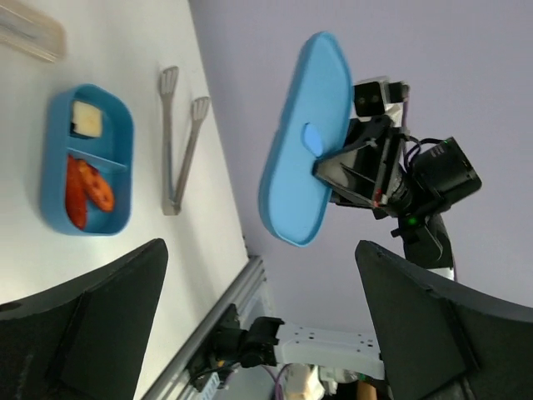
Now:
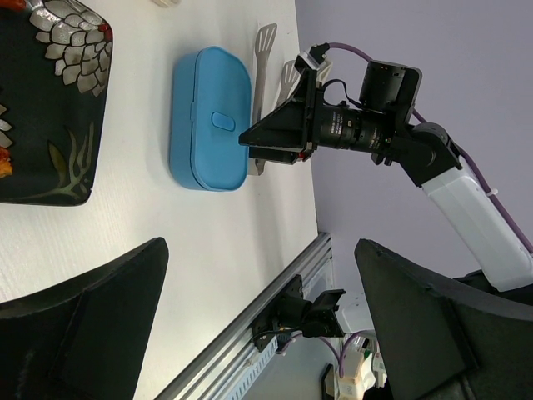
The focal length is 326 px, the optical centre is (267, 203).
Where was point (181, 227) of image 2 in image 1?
hidden
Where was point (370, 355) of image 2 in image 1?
[315, 367]
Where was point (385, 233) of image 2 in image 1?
[311, 249]
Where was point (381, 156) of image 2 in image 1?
moved
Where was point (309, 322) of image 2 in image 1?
[245, 354]
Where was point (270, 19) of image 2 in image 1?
[171, 61]
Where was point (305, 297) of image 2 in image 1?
[241, 326]
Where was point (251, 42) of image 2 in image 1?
[153, 84]
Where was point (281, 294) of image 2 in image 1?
[216, 328]
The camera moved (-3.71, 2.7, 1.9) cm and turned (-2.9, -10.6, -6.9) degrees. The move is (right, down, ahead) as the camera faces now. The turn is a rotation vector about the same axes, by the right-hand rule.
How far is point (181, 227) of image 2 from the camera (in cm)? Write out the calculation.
Same point in image 1: hidden, so can't triangulate
Estimated depth ≈ 45.1 cm
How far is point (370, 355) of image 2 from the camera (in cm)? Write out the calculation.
Same point in image 1: (315, 367)
Lens distortion: small
Corrected for the turn = (315, 367) rotated by (2.9, 10.6, 6.9) degrees = (357, 361)
Disparity in x = 357 − 370 = -13 px
Pixels from centre = 357 − 267 = 90 px
Depth = (focal length × move right − pixels from centre × move ahead) ÷ disparity = (326 × (-3.71) − 90 × 1.9) ÷ (-13) = (-1209.46 − 171) ÷ (-13) = -1380.46 ÷ (-13) = 106.2 cm
